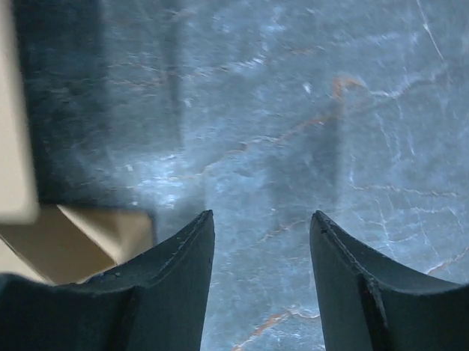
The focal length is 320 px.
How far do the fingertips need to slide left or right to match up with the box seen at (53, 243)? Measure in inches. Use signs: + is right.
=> -5.3
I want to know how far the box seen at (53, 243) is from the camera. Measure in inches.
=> 8.2
